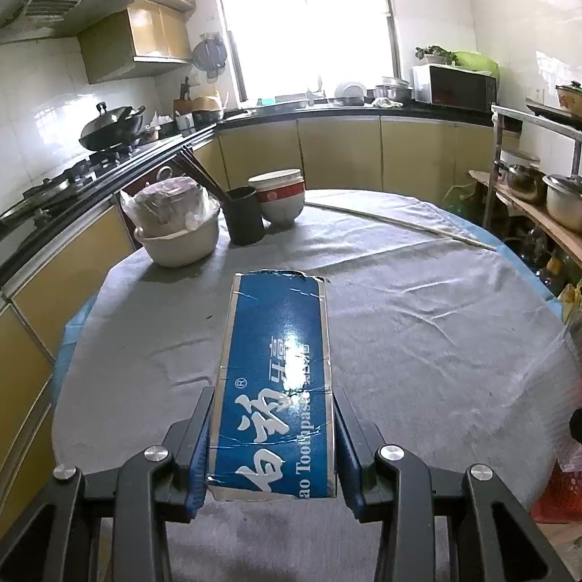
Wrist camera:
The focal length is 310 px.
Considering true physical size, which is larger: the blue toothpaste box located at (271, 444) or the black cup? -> black cup
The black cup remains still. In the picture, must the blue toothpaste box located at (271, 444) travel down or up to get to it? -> up
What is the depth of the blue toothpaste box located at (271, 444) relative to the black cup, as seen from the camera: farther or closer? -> closer
